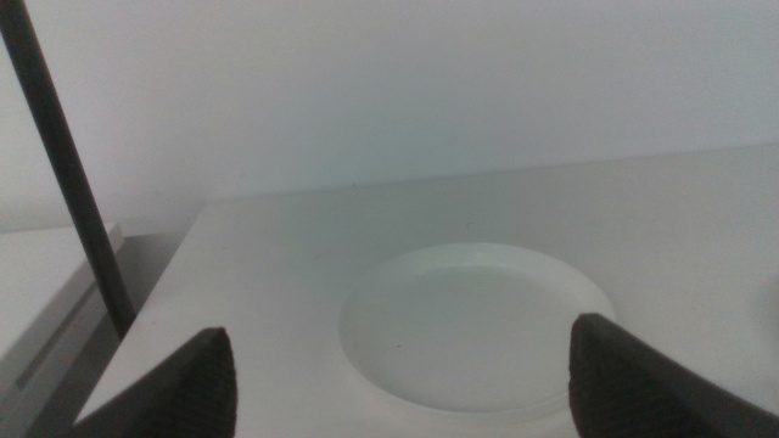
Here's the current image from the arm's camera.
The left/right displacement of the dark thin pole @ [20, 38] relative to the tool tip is 24.1 cm left.
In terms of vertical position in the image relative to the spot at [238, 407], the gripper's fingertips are further up.
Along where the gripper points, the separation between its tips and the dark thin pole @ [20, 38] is 27.7 cm.
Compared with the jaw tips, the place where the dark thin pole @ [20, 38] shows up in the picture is higher.
